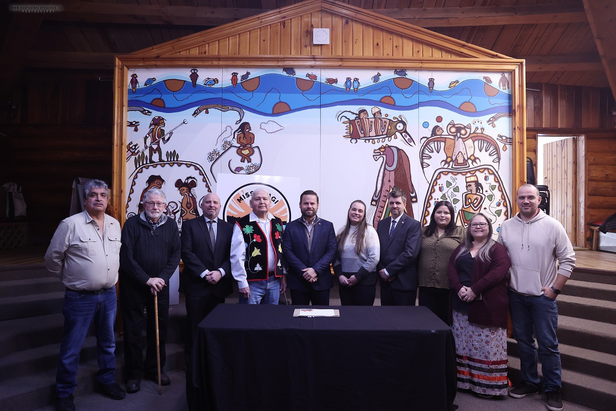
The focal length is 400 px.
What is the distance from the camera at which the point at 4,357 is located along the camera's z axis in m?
3.21

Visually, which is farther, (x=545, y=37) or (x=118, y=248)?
(x=545, y=37)

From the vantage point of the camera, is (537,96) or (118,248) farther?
(537,96)

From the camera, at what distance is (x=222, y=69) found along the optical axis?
4.57 metres

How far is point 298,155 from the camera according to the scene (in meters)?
4.54

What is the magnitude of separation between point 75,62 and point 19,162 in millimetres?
2164

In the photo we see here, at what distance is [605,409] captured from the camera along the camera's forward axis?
9.61 feet

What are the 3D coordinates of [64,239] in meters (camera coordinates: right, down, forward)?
(-1.69, 0.23, 2.79)

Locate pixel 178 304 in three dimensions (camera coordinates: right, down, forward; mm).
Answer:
(-1439, 1102, 4484)

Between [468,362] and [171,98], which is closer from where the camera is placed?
[468,362]

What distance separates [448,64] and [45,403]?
4926mm

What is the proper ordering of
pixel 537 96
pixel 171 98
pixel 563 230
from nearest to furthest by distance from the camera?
pixel 563 230 → pixel 171 98 → pixel 537 96

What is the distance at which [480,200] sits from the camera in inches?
177

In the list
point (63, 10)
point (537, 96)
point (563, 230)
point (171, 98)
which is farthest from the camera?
point (537, 96)

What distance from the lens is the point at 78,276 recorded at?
2.81m

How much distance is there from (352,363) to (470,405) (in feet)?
3.97

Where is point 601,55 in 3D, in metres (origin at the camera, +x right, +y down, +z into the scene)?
(3.77, -1.93, 5.18)

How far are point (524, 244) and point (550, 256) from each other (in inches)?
7.3

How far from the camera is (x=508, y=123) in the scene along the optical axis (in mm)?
4551

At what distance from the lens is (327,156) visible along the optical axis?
4.54m

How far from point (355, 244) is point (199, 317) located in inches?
57.3

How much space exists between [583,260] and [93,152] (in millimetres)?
7868

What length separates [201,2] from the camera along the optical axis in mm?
5727
